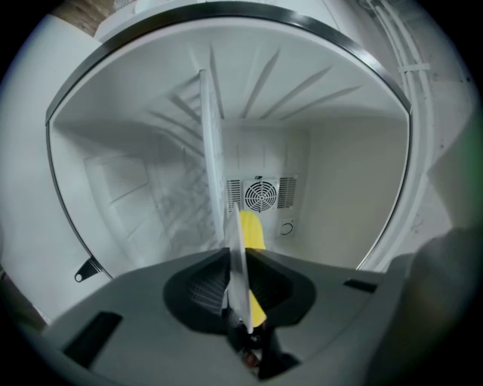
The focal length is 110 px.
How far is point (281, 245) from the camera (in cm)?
33.5
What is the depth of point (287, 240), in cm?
34.6
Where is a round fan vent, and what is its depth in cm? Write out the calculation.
Location: (260, 196)
Edge pixels: (245, 196), (275, 196)
Apparent size = 275 − 245 = 30 px
True size ≈ 7.8 cm
Depth = focal length × true size / apparent size = 110 × 7.8 / 30 = 28.6 cm
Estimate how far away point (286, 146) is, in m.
0.246
